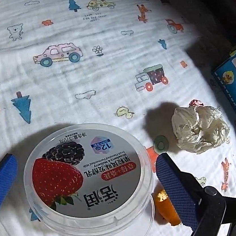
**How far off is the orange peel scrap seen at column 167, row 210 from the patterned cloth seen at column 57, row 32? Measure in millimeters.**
232 mm or so.

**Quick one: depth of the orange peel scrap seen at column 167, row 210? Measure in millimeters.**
Maybe 154 mm.

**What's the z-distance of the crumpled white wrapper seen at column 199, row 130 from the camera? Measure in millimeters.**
173 mm.

